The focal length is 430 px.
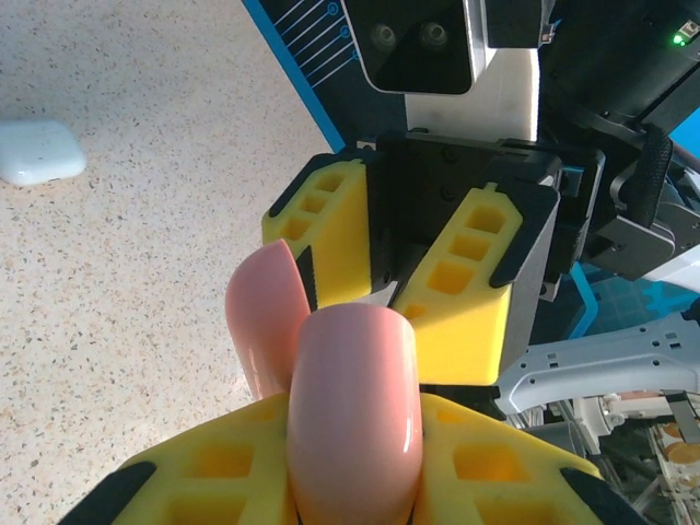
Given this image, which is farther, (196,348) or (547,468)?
(196,348)

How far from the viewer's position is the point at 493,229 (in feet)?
0.418

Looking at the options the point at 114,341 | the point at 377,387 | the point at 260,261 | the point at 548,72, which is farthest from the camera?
the point at 114,341

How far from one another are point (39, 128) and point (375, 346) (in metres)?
0.335

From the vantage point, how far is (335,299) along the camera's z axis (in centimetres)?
15.6

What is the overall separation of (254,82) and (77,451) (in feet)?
1.533

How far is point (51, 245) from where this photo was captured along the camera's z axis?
29.5 centimetres

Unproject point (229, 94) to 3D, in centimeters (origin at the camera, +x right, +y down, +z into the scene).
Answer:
(-14.6, -20.2, 51.2)

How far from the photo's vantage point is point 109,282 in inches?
12.54

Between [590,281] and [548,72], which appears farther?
[590,281]

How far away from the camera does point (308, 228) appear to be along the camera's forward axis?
5.55 inches

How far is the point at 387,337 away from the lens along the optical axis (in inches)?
2.61

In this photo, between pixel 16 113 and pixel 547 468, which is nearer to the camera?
pixel 547 468

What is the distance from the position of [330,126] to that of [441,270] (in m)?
0.643

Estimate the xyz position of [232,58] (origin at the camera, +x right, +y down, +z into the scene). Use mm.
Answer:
(-151, -262, 544)

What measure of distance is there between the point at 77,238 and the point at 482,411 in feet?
1.348

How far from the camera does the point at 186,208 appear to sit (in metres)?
0.402

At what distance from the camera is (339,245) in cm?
15.0

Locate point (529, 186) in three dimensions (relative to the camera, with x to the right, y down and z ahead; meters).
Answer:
(0.054, -0.023, 0.127)

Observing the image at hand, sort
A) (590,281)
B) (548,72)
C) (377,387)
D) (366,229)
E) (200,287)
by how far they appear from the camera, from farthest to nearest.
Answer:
(590,281) → (200,287) → (548,72) → (366,229) → (377,387)

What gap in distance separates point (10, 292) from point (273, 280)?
0.270 metres

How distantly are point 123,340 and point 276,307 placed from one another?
27.8cm

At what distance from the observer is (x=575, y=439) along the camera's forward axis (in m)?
0.809
